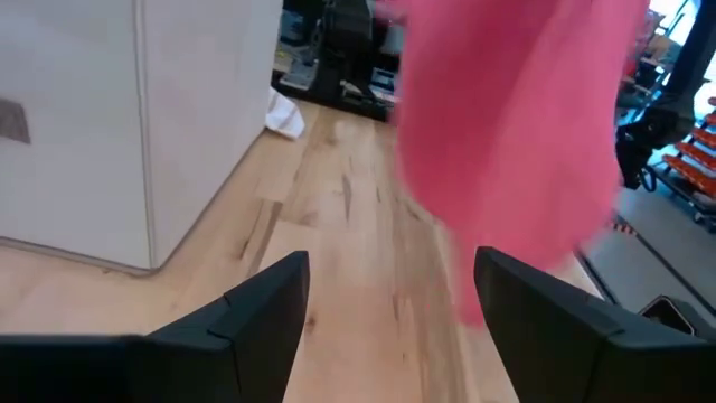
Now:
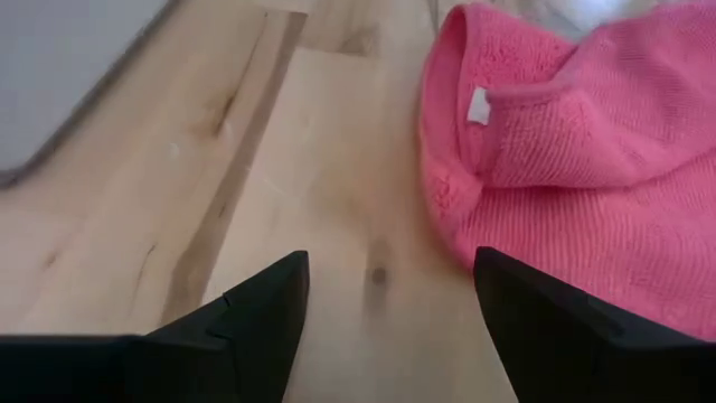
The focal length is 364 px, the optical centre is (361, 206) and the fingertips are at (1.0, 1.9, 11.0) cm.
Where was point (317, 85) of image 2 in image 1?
[286, 239]
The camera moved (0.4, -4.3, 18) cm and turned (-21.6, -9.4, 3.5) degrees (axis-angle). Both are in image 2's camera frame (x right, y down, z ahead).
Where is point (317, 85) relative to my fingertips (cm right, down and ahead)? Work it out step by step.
In image 1: (286, 239)
Lens distortion: small
Corrected for the turn = (286, 239) rotated by (21.6, 9.4, -3.5) degrees = (344, 102)
Parallax in x = 344 − 317 = 27 px
Pixels from centre = 344 − 361 = -17 px
Depth = (focal length × move right − pixels from centre × move ahead) ÷ parallax = (364 × 0.4 − (-17) × 18) ÷ 27 = (145.6 − (-306)) ÷ 27 = 451.6 ÷ 27 = 16.7 cm
Right of the camera = (x − centre x) × depth ÷ focal length = (317 − 361) × 16.7 ÷ 364 = -2.0 cm
Down from the camera = (y − centre y) × depth ÷ focal length = (85 − 206) × 16.7 ÷ 364 = -5.6 cm
Offset = (right, down, depth) − fingertips = (-2.0, -5.6, 16.7) − (1.0, 1.9, 11.0) = (-3.0, -7.5, 5.7) cm
Between the fingers? no
